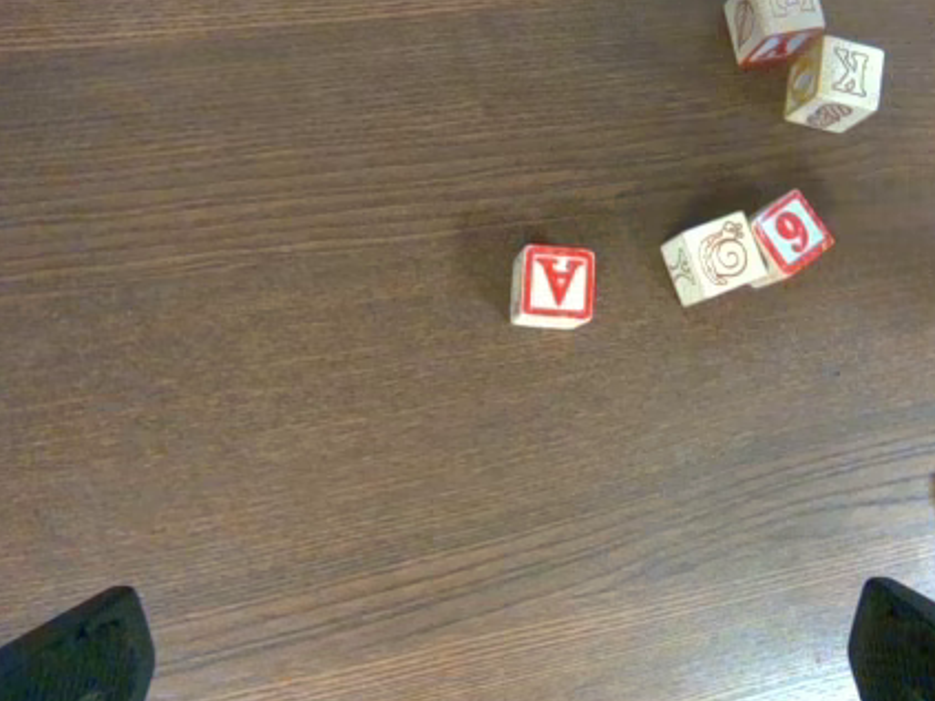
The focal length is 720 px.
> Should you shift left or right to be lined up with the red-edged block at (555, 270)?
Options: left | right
right
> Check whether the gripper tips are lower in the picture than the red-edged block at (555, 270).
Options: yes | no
yes
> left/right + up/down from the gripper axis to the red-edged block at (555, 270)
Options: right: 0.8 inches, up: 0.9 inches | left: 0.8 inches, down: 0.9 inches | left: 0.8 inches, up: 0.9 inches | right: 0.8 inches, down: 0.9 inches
right: 0.8 inches, down: 0.9 inches
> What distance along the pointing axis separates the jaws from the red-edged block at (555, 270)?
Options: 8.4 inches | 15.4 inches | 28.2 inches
8.4 inches
